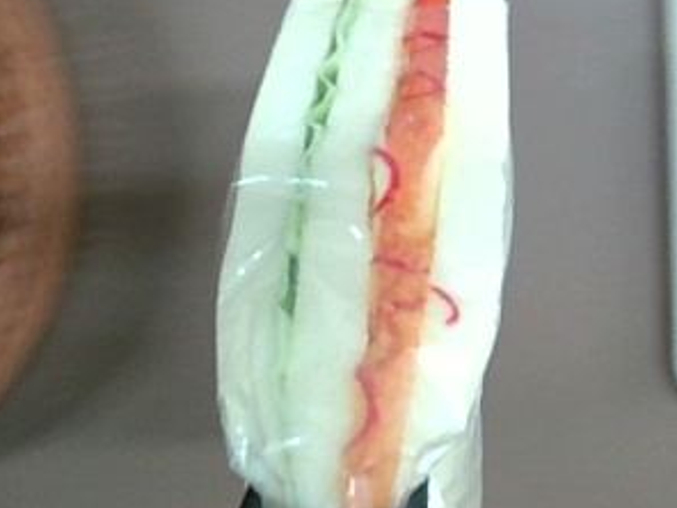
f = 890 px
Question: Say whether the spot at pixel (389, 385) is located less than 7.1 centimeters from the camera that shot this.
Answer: nope

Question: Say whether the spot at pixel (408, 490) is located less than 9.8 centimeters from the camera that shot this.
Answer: nope

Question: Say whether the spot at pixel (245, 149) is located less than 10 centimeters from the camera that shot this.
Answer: nope

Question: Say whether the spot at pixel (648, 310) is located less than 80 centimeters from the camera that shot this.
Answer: yep

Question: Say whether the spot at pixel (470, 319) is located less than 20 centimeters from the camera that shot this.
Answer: yep

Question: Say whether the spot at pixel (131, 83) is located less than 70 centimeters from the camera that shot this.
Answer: yep

